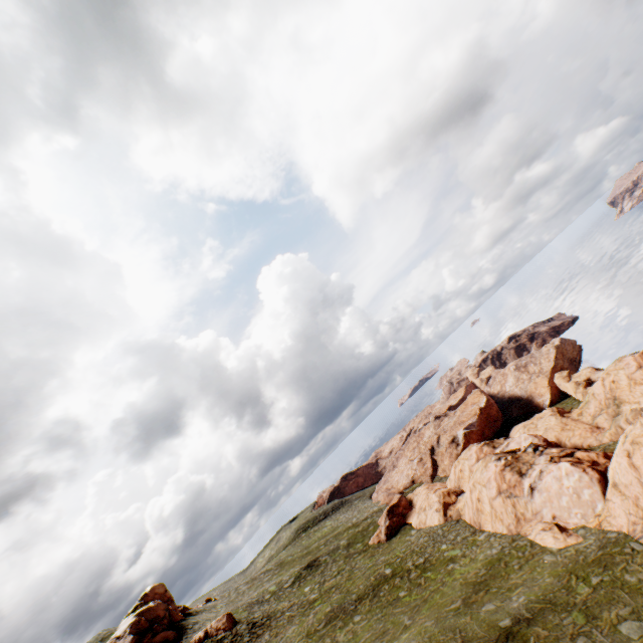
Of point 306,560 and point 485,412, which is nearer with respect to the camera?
point 306,560

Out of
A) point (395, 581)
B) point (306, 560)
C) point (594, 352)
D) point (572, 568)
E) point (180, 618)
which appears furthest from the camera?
point (594, 352)

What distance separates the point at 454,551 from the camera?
3469cm

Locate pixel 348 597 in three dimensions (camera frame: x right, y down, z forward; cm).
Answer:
(302, 3131, 3650)

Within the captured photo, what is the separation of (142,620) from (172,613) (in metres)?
5.10

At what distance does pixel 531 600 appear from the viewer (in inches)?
830

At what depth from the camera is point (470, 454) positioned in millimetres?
51750

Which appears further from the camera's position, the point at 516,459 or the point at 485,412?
the point at 485,412

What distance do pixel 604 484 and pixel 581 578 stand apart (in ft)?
32.4

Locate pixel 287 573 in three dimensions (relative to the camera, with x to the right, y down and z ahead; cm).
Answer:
(-582, 4350, 5556)

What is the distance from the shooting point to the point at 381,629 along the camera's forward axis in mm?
27422

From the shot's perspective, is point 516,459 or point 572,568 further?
point 516,459

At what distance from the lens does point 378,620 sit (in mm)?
29375

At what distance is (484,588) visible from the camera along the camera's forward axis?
81.7ft

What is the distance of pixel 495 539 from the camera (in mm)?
32500

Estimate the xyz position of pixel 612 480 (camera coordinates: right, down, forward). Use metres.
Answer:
(23.82, 13.04, 26.33)

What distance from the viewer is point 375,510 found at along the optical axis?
67875mm

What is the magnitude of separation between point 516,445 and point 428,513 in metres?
16.4

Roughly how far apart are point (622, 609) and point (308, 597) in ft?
121

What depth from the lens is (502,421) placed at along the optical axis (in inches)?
3137

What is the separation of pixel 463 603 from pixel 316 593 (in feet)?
84.6

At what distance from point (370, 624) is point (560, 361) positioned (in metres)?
73.4

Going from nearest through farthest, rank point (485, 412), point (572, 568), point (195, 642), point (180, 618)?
point (572, 568)
point (195, 642)
point (180, 618)
point (485, 412)
